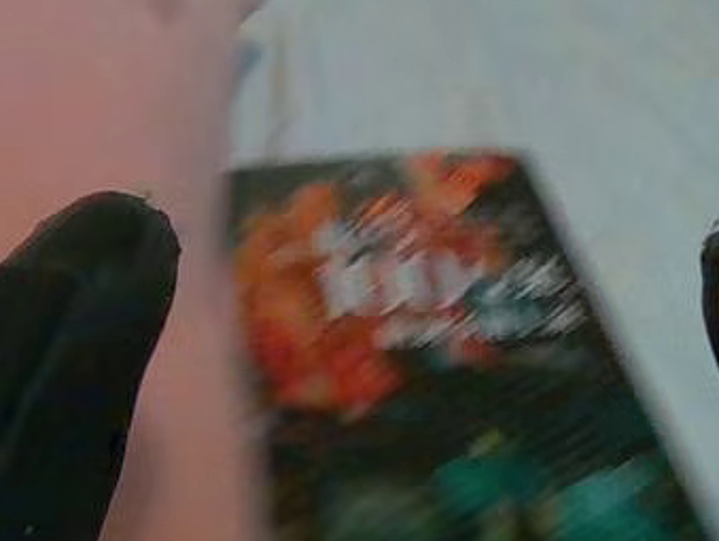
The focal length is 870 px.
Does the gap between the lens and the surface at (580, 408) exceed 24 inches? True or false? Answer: false
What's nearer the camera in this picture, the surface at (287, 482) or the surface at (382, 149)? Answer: The surface at (287, 482) sits closer.
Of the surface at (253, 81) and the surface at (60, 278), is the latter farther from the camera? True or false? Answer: false
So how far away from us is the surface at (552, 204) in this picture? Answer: 13.2 inches, roughly.
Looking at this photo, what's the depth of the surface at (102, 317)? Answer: Somewhere near 3.1 inches.
